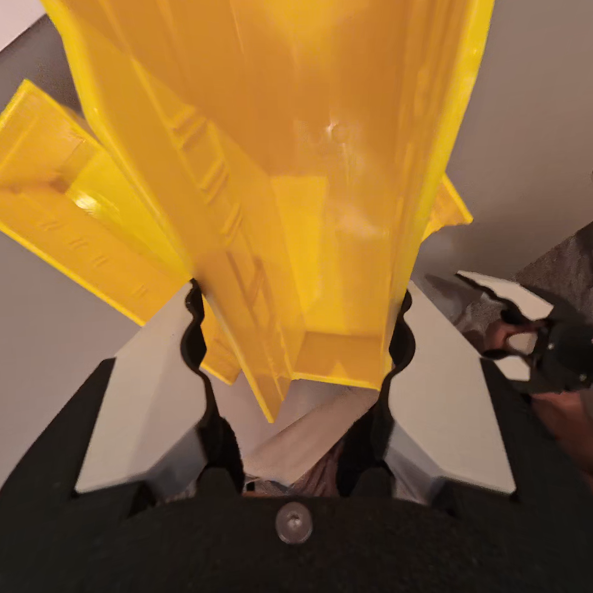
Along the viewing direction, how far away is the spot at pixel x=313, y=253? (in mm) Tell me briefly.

Maybe 242 mm.

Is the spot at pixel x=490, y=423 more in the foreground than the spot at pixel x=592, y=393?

yes

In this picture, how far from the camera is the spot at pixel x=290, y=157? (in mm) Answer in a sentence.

Its depth is about 196 mm.

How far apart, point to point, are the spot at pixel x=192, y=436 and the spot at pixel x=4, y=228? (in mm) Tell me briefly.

Roughly 287 mm.

